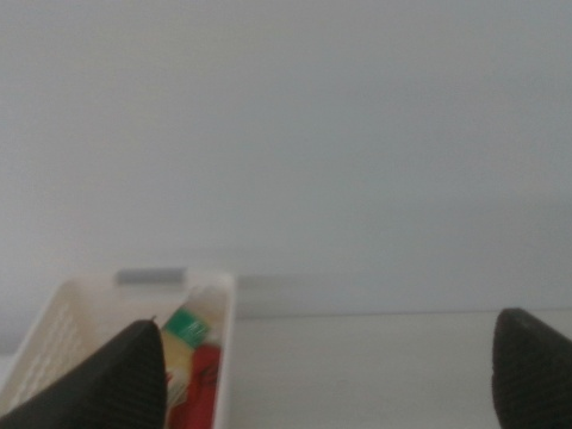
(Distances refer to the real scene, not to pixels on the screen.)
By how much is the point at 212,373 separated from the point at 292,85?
1.011 ft

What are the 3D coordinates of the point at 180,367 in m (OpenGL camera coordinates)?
(-0.104, -0.151, -0.539)

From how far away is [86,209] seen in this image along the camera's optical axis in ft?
2.044

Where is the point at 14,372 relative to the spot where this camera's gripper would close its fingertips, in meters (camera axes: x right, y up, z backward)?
(-0.236, -0.101, -0.347)

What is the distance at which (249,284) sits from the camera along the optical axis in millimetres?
695

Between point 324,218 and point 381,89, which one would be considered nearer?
point 381,89

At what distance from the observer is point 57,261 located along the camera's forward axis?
66.3 centimetres

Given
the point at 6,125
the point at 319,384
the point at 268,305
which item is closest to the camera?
the point at 6,125

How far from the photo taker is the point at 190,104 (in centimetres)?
55.7

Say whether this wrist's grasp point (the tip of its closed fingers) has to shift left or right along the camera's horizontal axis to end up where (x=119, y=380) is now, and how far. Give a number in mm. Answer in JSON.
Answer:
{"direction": "left", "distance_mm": 39}

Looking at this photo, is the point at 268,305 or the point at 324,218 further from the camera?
the point at 268,305

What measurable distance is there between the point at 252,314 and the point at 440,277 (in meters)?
0.254

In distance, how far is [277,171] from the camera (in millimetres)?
605

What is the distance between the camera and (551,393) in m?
0.092

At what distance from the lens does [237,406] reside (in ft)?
1.994

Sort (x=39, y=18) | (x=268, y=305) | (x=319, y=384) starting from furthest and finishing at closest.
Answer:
1. (x=268, y=305)
2. (x=319, y=384)
3. (x=39, y=18)

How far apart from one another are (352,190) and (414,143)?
0.288 feet

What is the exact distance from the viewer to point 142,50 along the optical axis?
0.526 meters

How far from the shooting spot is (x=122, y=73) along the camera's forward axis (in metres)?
0.538

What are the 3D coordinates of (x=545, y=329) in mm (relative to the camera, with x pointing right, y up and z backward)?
(50, -22, -102)

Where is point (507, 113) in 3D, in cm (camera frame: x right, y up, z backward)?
(24.0, 10.9, -57.7)

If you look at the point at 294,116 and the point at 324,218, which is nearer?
the point at 294,116

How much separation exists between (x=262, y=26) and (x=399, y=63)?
14.2 cm

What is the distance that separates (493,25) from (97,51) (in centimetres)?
38.6

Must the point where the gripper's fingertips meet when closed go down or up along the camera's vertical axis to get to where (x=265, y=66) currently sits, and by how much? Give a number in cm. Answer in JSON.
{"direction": "up", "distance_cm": 17.9}

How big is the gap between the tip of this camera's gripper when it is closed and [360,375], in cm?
55.2

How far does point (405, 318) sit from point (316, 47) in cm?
38.9
